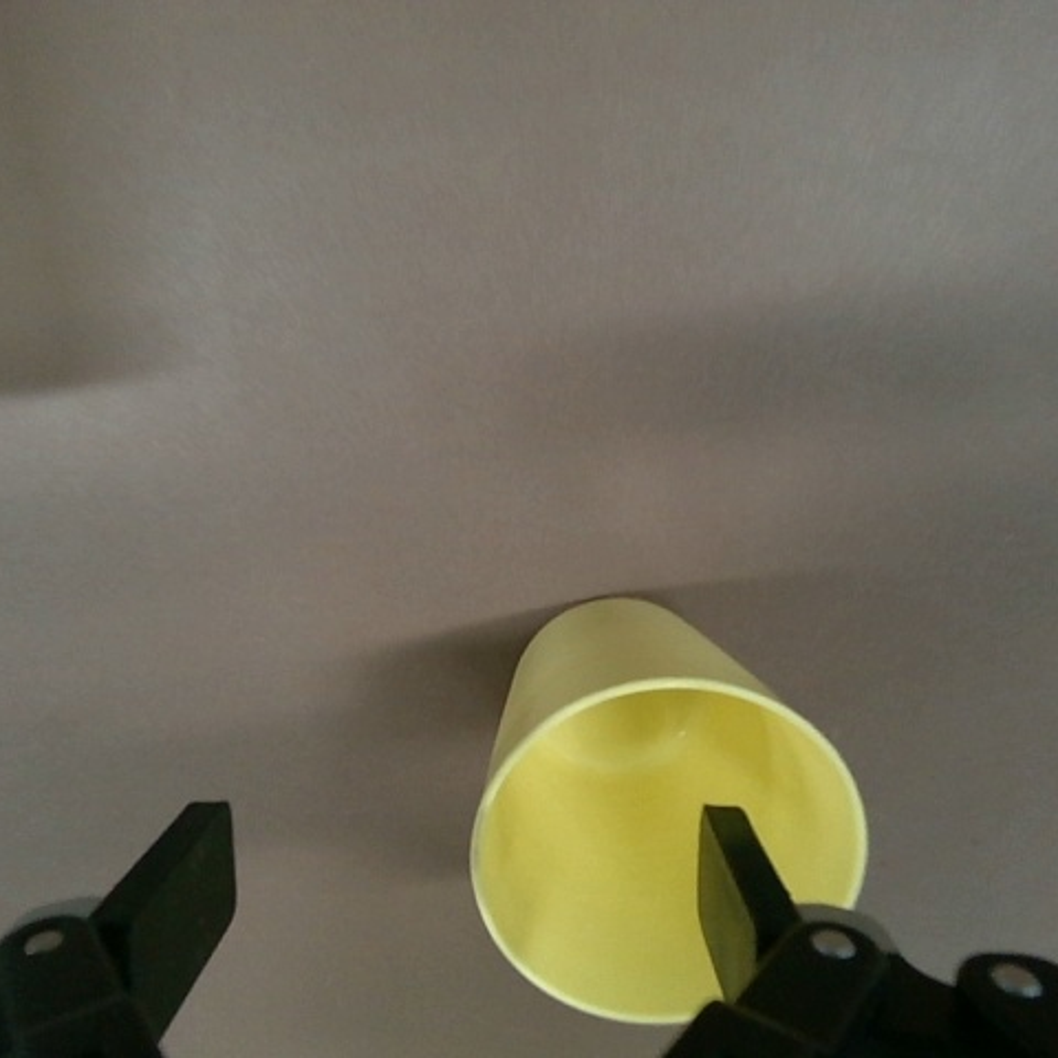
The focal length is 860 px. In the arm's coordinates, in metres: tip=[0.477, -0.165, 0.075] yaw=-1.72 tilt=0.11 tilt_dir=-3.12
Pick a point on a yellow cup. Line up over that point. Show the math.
Yellow cup: pixel (635, 726)
Where the gripper would land: (464, 861)
Gap right in the picture ≈ 0.044 m
Gap up in the picture ≈ -0.006 m, ignoring height (the point only appears above the landing spot because of the viewpoint)
Picture right, in the arm's axes = (cos(yaw), sin(yaw)) = (cos(-1.72), sin(-1.72)) = (-0.149, -0.989)
Picture up, in the arm's axes = (-sin(yaw), cos(yaw)) = (0.989, -0.149)
Move = gap right × picture right + gap up × picture up = 0.044 × (-0.149, -0.989) + (-0.006) × (0.989, -0.149) = (-0.012, -0.043) m
New position = tip + move = (0.477, -0.165) + (-0.012, -0.043) = (0.465, -0.208) m
Length of the move = √((-0.012)² + (-0.043)²) = 0.045 m
Lined up to begin with (within 0.02 m)? 0.045 ≥ 0.02, so no
